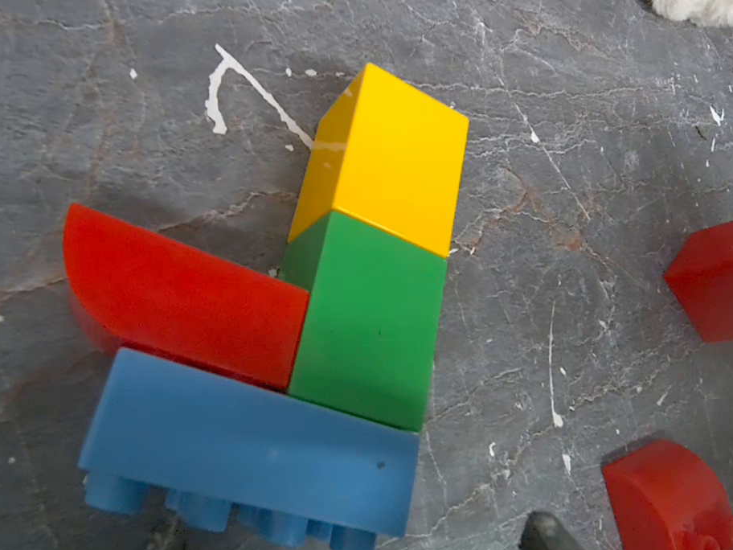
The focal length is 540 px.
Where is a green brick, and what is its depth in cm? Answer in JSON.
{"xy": [374, 281], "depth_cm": 12.0}
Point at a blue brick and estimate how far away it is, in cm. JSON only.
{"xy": [203, 436], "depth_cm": 9.7}
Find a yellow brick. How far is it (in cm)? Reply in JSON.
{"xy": [385, 164], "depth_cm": 12.9}
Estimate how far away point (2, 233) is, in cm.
11.8
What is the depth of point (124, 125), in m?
0.14
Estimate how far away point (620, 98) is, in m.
0.23
